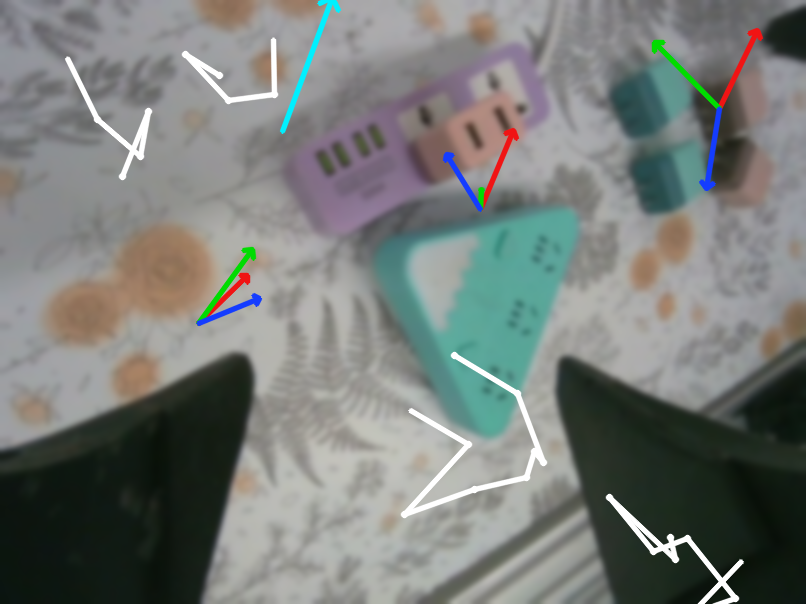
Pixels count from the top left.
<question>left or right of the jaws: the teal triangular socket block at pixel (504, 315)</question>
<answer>right</answer>
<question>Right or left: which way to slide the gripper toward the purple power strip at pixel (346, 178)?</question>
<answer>left</answer>
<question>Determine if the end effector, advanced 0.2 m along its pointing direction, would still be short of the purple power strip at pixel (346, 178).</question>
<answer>no</answer>
